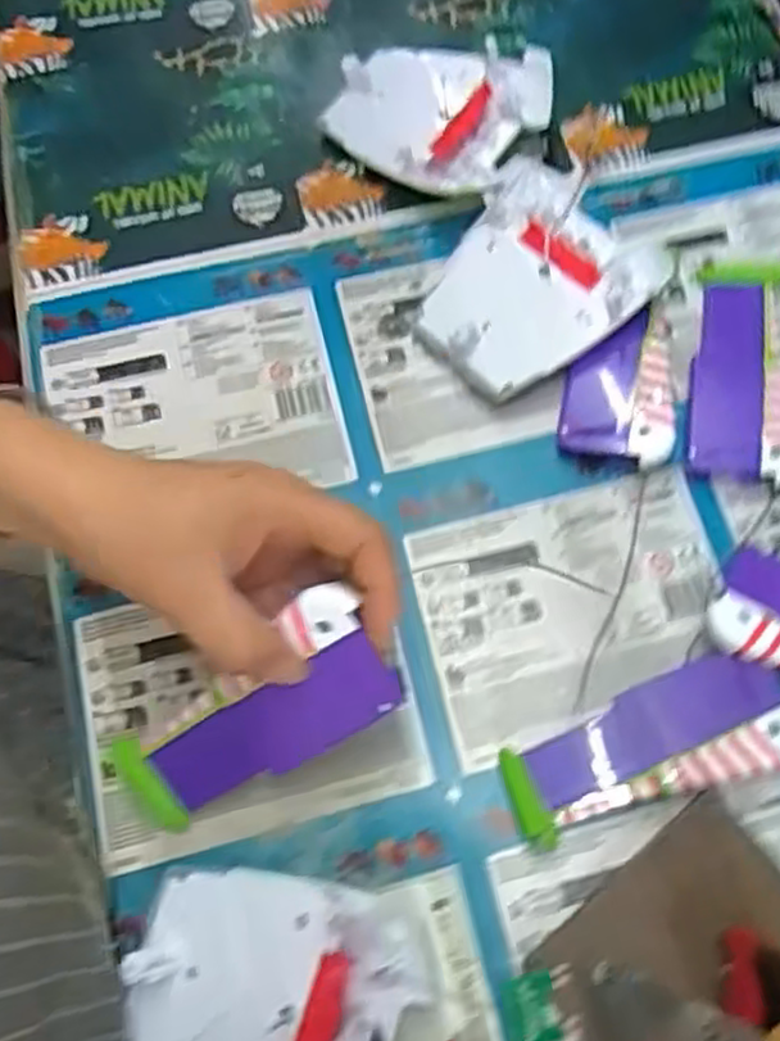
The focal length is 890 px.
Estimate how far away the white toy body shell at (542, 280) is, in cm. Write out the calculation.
Edges: (583, 183), (434, 357)
Actual span ≈ 11.3 cm
Apparent span = sqrt((583 - 434)^2 + (357 - 183)^2) = 229 px
Distance = focal length * actual span / apparent span = 890 * 11.3 / 229 = 43.9 cm
